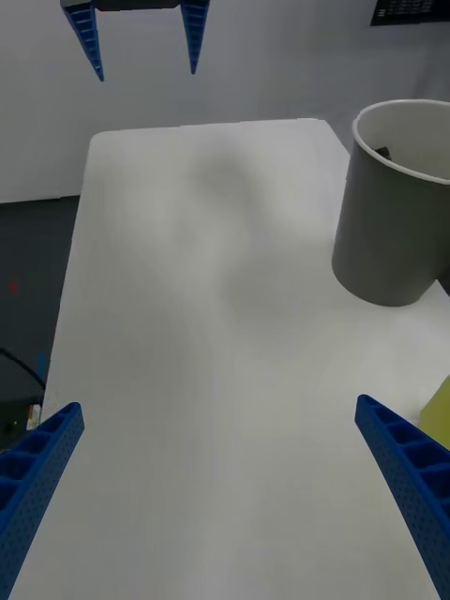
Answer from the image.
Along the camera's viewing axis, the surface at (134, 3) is 43.3 centimetres out.
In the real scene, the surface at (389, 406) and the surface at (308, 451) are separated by 12.2 centimetres, point to point.
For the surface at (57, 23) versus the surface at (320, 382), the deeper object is the surface at (57, 23).
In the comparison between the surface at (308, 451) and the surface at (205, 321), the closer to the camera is the surface at (308, 451).
